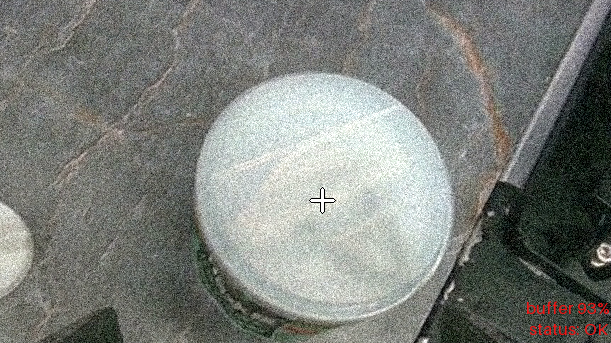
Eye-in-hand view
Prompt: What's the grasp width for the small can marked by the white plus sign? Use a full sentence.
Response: The real-world width of the small can marked by the white plus sign is close to 6.7 cm.

